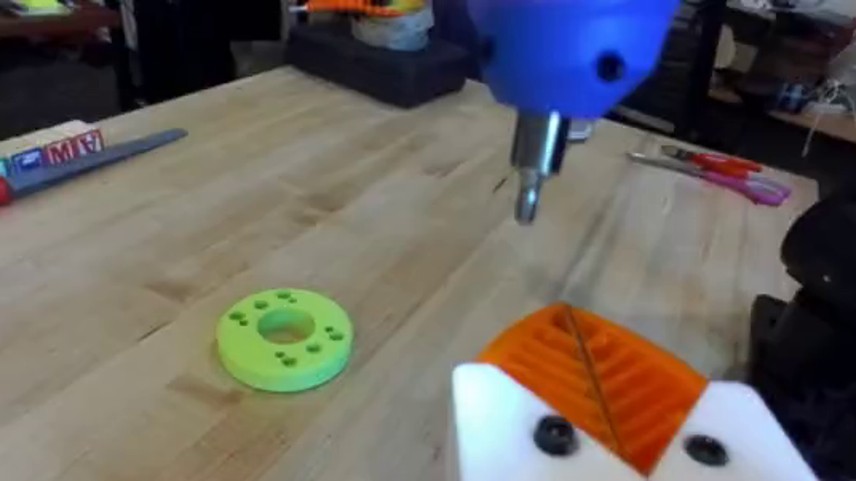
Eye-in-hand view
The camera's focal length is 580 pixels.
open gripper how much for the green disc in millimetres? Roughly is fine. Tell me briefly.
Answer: About 85 mm, judging by the image.
